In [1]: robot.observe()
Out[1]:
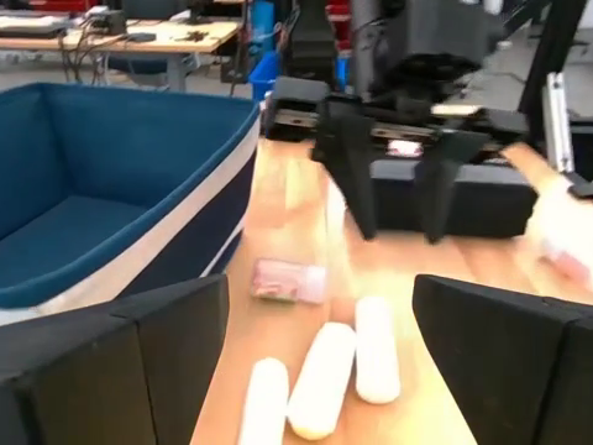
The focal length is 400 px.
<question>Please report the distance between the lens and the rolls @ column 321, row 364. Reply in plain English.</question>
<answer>About 0.266m.</answer>
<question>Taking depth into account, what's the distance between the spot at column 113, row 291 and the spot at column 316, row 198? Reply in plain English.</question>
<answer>They're about 0.330m apart.</answer>
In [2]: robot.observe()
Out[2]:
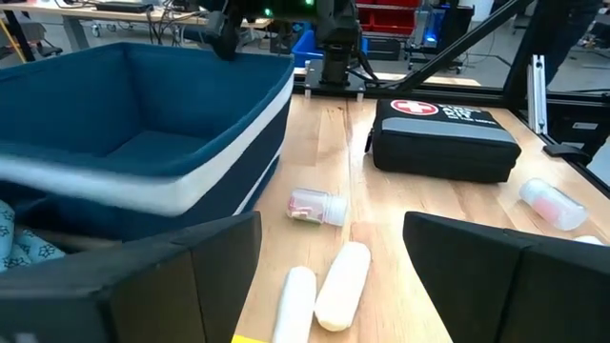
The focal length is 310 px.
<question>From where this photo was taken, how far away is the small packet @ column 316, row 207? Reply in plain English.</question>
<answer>Looks like 0.328m.</answer>
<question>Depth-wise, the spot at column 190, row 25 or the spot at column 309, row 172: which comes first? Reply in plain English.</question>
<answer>The spot at column 309, row 172 is closest.</answer>
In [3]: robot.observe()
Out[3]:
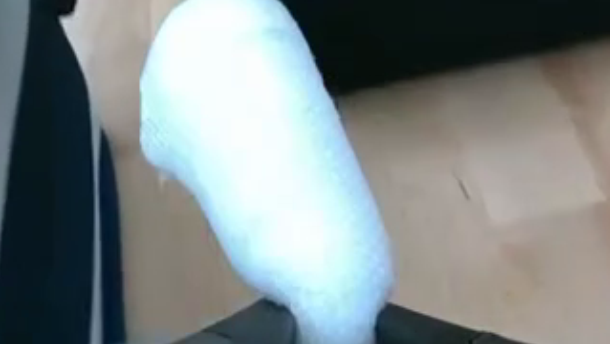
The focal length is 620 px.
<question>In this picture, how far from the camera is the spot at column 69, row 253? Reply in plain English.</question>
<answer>Around 0.203m.</answer>
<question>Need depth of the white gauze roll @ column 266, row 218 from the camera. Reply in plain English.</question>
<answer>I'd estimate 0.093m.</answer>
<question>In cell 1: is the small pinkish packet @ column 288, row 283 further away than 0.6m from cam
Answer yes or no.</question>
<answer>No.</answer>
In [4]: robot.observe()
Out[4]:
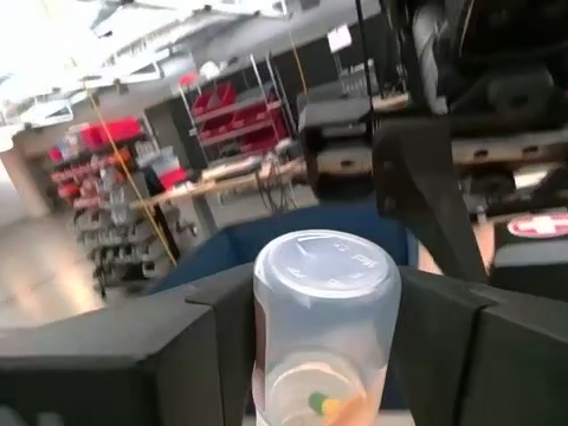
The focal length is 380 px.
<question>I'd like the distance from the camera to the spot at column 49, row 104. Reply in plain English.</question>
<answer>It's about 4.820m away.</answer>
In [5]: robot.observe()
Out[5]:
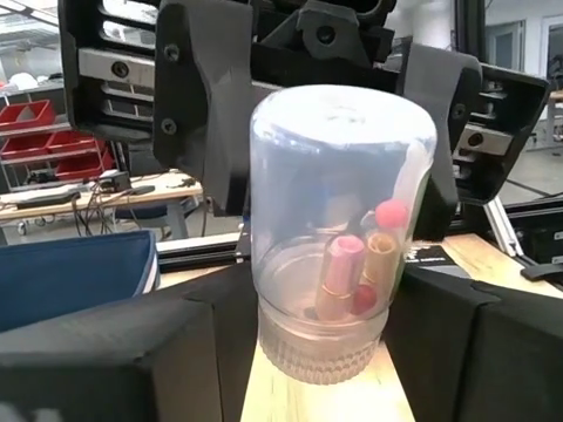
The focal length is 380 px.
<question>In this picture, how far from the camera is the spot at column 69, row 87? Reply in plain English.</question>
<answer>About 0.141m.</answer>
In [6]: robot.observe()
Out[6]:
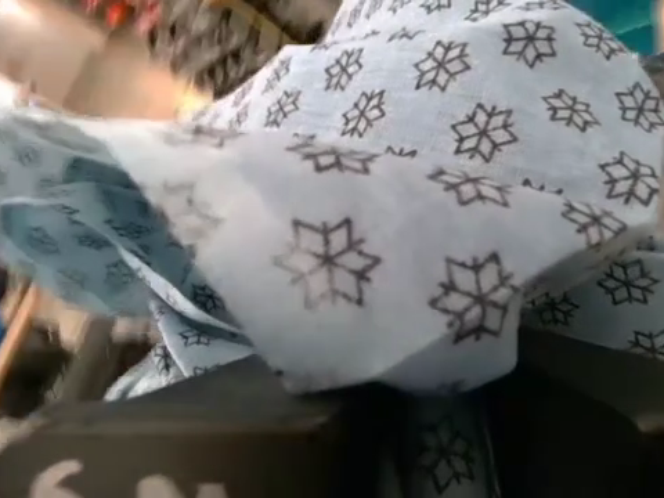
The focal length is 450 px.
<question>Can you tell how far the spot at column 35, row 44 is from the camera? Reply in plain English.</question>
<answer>I'd estimate 3.779m.</answer>
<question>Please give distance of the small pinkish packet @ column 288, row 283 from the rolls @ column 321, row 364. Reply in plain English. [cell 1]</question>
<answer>Around 0.085m, point to point.</answer>
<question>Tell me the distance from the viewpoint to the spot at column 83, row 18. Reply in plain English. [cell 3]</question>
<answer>The camera is 0.384m from the spot at column 83, row 18.</answer>
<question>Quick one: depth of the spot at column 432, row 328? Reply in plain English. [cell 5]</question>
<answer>Around 0.076m.</answer>
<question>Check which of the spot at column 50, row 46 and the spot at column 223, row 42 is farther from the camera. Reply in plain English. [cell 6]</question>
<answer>The spot at column 50, row 46 is the farther one.</answer>
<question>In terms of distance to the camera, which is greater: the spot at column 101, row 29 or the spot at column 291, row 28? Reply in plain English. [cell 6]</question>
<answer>The spot at column 101, row 29 is further.</answer>
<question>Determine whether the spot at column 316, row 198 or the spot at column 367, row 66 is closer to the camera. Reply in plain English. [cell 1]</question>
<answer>The spot at column 367, row 66 sits closer.</answer>
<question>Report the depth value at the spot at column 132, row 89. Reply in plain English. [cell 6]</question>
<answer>The camera is 3.756m from the spot at column 132, row 89.</answer>
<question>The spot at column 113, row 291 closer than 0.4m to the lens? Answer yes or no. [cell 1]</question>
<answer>Yes.</answer>
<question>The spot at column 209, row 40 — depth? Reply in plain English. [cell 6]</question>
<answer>Its depth is about 2.876m.</answer>
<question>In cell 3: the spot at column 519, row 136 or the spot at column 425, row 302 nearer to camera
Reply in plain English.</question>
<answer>Pretty sure it's the spot at column 425, row 302.</answer>
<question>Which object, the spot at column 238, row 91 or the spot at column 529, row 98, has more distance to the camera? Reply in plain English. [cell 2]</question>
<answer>The spot at column 529, row 98 is further away.</answer>
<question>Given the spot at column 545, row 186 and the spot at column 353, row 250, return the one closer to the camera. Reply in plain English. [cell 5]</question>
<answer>The spot at column 353, row 250 sits closer.</answer>
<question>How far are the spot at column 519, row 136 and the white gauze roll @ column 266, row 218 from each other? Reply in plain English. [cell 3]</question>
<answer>Around 0.183m, point to point.</answer>
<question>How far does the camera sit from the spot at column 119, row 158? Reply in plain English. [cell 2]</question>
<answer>Estimated at 0.419m.</answer>
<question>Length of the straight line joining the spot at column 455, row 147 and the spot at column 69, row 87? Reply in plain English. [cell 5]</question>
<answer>Looks like 0.155m.</answer>
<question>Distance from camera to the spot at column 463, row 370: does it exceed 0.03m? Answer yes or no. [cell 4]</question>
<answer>Yes.</answer>
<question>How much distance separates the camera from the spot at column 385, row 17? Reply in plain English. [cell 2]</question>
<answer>Close to 3.386m.</answer>
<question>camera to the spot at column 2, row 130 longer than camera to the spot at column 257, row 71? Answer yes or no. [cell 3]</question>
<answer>Yes.</answer>
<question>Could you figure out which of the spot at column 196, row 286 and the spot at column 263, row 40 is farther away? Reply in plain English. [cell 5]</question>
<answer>The more distant is the spot at column 263, row 40.</answer>
